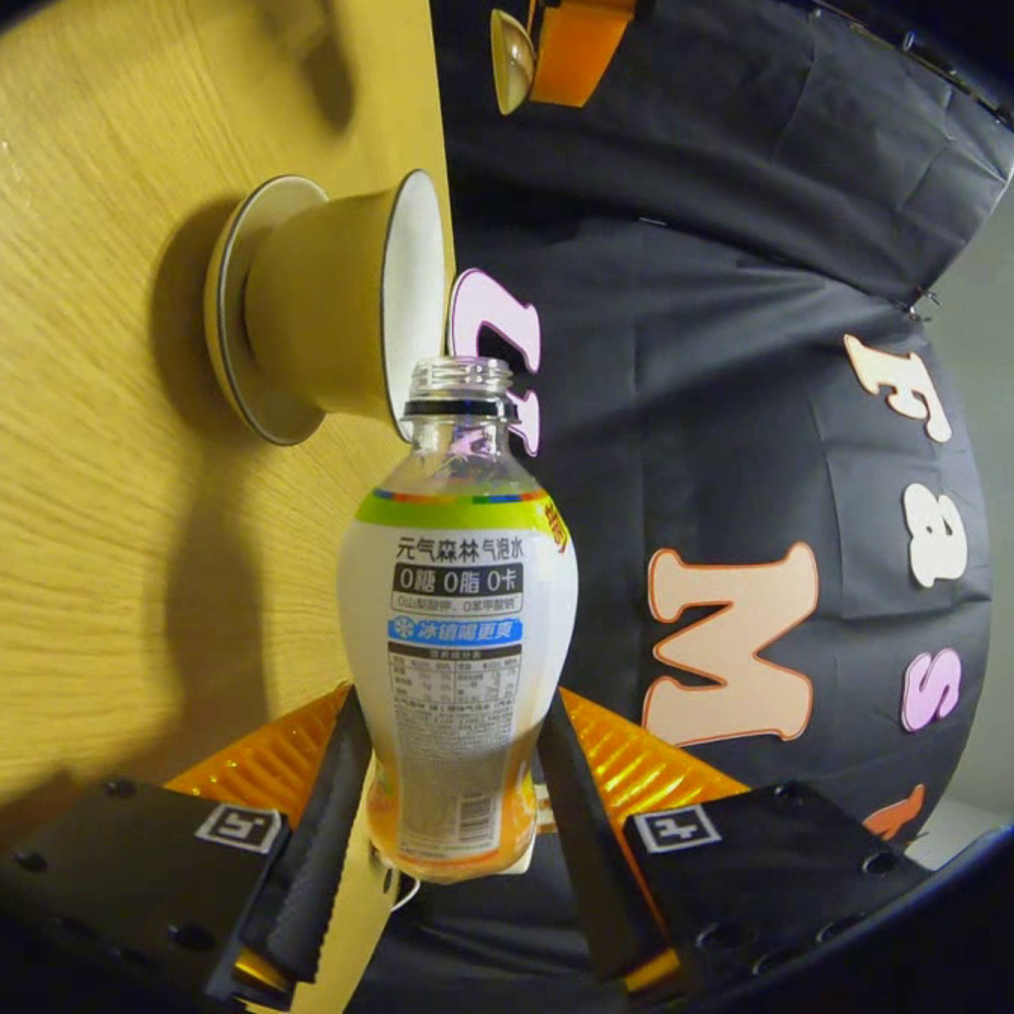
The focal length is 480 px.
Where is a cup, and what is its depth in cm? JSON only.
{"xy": [346, 268], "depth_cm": 9.6}
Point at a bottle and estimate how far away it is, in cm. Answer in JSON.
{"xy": [454, 562], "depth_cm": 10.3}
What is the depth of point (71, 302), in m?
0.062
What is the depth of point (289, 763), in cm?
9.6
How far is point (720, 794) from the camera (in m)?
0.079
